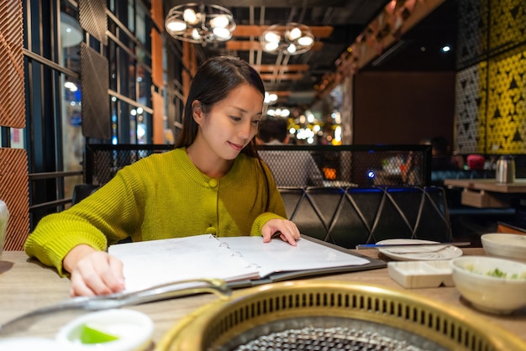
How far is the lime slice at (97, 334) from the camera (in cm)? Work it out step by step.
Edges: (82, 326), (117, 339)
Real size ≈ 5.0 cm
Size in pixels = sqrt((117 - 82)^2 + (339 - 326)^2) = 37 px
Focal length ≈ 390 px
Distance = focal length * real size / size in pixels = 390 * 5.0 / 37 = 52.7 cm
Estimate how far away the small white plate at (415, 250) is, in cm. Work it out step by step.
Edges: (377, 250), (462, 250)
Real size ≈ 21.2 cm
Size in pixels = 462 - 377 = 85 px
Distance = focal length * real size / size in pixels = 390 * 21.2 / 85 = 97.3 cm
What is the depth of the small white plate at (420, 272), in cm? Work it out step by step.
Edges: (388, 273), (452, 272)
Real size ≈ 12.3 cm
Size in pixels = sqrt((452 - 388)^2 + (273 - 272)^2) = 64 px
Distance = focal length * real size / size in pixels = 390 * 12.3 / 64 = 75.0 cm
